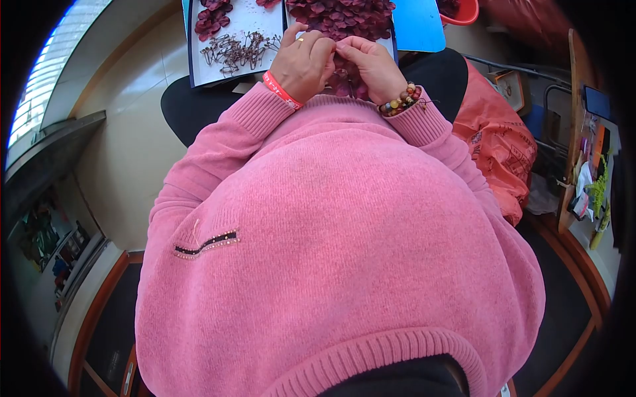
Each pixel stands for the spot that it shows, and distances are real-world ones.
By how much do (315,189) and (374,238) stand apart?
0.051 meters

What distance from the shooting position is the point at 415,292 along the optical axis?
4.33 inches

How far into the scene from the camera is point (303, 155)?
154mm

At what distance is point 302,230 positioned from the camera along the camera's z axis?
126mm

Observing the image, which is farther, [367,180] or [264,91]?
[264,91]

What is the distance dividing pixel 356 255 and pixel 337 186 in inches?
1.99

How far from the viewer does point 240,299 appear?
10.5 centimetres

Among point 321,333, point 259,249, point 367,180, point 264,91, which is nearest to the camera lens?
point 321,333

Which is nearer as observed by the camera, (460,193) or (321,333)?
(321,333)

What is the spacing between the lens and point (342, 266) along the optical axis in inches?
4.37

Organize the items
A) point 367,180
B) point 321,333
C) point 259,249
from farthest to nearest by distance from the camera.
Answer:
point 367,180 > point 259,249 > point 321,333

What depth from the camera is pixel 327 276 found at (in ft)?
0.361

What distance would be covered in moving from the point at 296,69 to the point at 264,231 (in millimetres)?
182

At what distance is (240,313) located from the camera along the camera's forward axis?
10.3 cm

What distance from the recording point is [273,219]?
126 mm

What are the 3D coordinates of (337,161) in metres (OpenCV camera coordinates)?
(0.016, -0.030, 0.151)

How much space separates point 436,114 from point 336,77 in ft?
0.478

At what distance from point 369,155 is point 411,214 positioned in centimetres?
5.8

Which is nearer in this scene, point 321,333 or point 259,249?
point 321,333

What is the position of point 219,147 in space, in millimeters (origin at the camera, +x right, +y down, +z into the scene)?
(-121, -67, 226)

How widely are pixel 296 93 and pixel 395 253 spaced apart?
8.28 inches

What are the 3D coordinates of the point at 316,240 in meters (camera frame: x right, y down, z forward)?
(0.000, 0.024, 0.125)

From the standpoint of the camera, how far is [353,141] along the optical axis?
17.0cm
